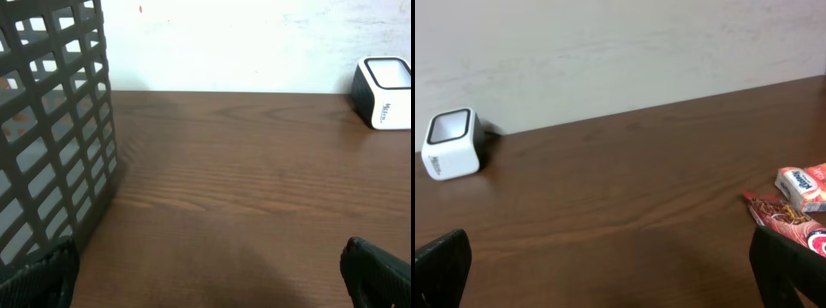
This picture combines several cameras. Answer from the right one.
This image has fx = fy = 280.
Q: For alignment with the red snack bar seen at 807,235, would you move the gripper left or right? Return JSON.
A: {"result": "right"}
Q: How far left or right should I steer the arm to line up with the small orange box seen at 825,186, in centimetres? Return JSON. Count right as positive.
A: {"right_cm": 24.0}
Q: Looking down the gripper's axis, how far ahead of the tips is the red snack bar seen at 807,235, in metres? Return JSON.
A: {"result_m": 0.131}
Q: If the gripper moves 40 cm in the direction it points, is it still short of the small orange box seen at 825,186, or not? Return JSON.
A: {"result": false}
